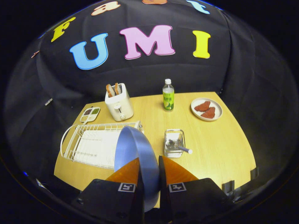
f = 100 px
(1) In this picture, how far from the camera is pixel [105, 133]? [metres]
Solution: ~0.513 metres.
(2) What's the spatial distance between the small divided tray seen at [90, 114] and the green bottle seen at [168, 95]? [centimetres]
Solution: ~56.2 centimetres.
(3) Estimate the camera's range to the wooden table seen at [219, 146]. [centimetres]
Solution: ~35.9 centimetres.
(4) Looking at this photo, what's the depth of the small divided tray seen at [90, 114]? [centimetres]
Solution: ~66.4 centimetres.
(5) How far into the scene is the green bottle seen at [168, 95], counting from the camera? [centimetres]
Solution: ~52.0 centimetres.
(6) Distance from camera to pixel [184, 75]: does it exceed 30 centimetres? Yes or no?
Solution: Yes.
